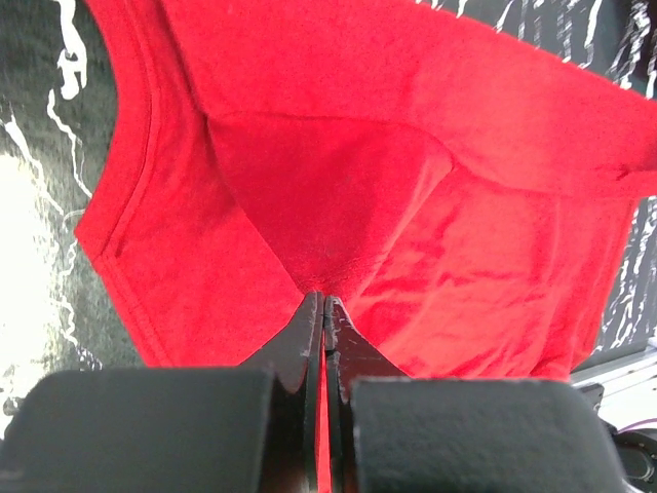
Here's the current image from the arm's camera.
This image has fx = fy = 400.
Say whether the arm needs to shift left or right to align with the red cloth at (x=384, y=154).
right

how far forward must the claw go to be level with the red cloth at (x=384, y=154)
17.2cm

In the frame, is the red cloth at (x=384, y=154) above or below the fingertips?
above

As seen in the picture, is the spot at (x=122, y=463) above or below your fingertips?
below

